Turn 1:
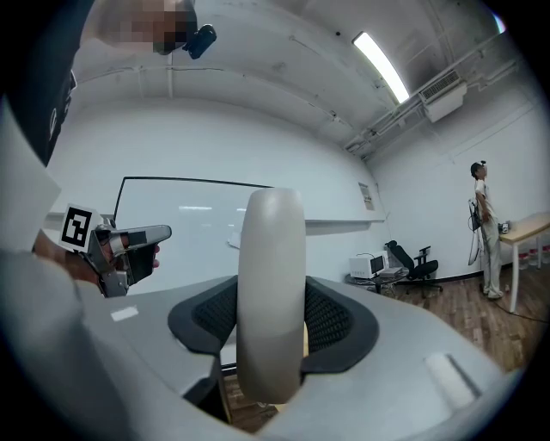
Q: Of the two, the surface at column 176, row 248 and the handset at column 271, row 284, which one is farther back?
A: the surface at column 176, row 248
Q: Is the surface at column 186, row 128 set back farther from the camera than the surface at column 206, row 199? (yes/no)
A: yes
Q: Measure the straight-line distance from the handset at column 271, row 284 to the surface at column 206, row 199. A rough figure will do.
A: 930 mm
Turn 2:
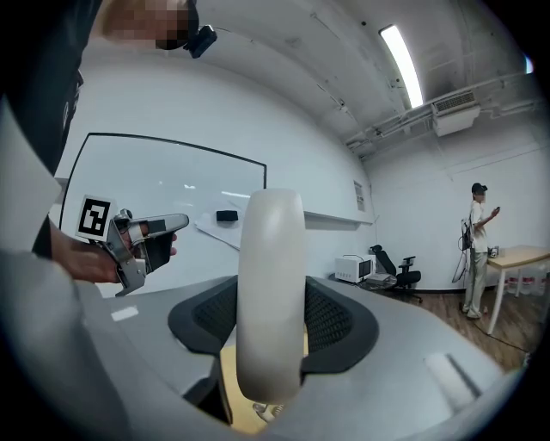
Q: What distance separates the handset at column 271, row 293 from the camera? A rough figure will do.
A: 77 mm
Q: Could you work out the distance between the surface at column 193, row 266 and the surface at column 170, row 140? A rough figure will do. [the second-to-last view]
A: 1145 mm
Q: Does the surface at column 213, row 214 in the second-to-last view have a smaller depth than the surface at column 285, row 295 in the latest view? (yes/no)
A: no
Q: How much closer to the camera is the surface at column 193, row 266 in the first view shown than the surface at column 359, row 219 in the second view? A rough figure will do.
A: 1328 mm
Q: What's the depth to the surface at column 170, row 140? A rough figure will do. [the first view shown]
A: 920 mm
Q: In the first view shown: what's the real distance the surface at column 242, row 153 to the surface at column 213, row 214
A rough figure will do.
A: 759 mm
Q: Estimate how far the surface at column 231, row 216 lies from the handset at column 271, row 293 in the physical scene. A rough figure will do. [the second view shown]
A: 637 mm
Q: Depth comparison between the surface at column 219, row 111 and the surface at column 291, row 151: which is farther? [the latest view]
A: the surface at column 291, row 151
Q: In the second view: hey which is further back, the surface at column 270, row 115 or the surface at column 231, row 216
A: the surface at column 270, row 115
